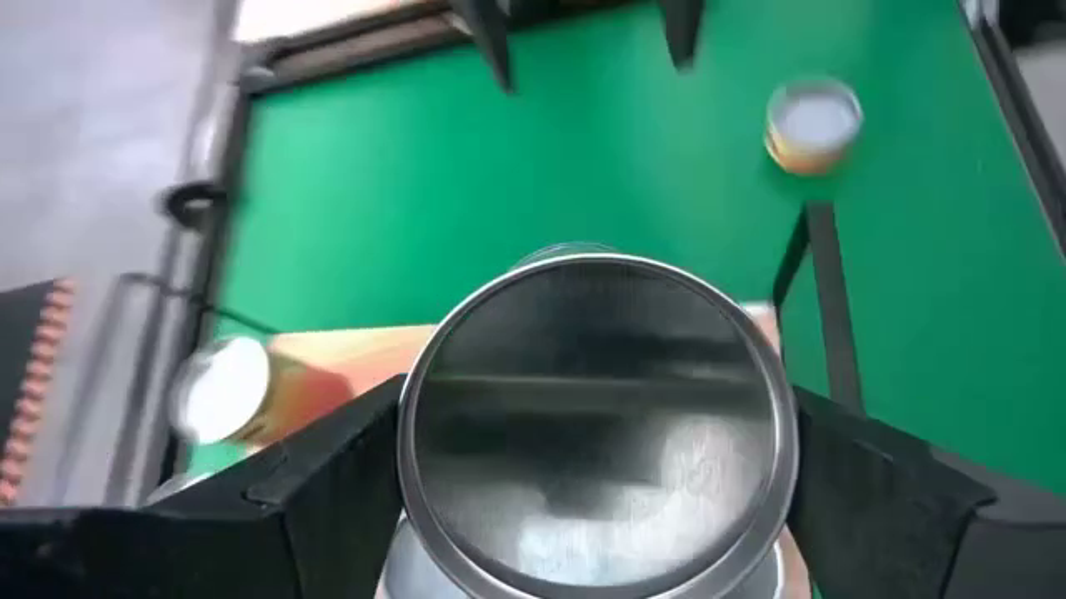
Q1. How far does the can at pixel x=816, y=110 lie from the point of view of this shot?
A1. The can at pixel x=816, y=110 sits 41.5 centimeters from the camera.

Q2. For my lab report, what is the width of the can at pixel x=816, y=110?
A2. The real-world width of the can at pixel x=816, y=110 is close to 6.6 centimeters.

